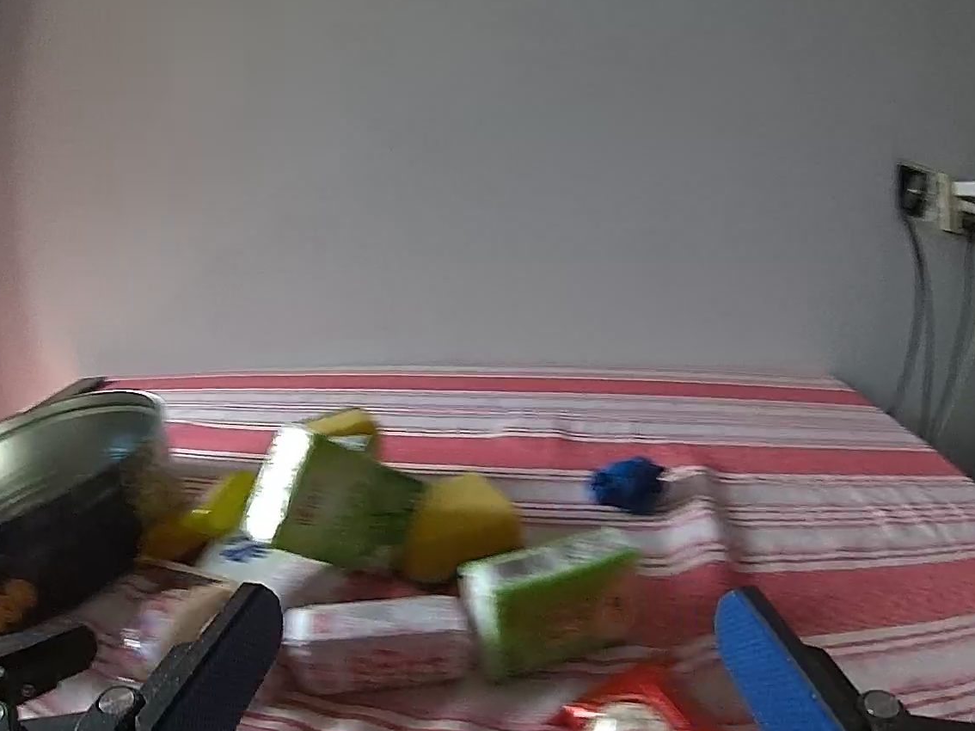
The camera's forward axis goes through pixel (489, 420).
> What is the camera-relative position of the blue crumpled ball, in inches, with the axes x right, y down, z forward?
(3.0, 1.2, 12.0)
